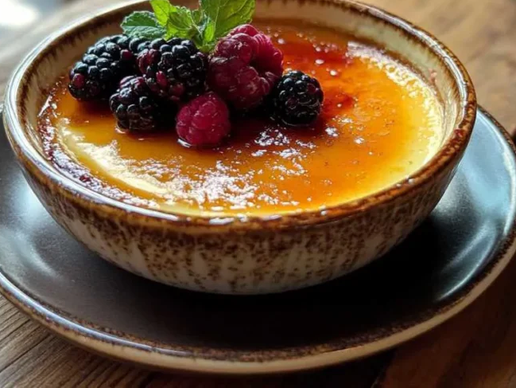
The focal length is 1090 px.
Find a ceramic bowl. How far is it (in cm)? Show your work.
Pixel: (244, 237)
Edge pixels: (29, 182), (463, 153)
Apparent span = sqrt((463 - 29)**2 + (182 - 153)**2) = 435 px
True span ~ 11.3 cm
Depth = focal length * true span / apparent span = 1090 * 11.3 / 435 = 28.3 cm
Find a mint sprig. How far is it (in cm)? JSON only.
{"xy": [212, 4], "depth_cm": 33.5}
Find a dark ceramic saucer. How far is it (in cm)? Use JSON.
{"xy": [242, 319], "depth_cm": 28.9}
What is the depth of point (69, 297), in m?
0.29
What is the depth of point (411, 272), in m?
0.30
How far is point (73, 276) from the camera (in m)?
0.30
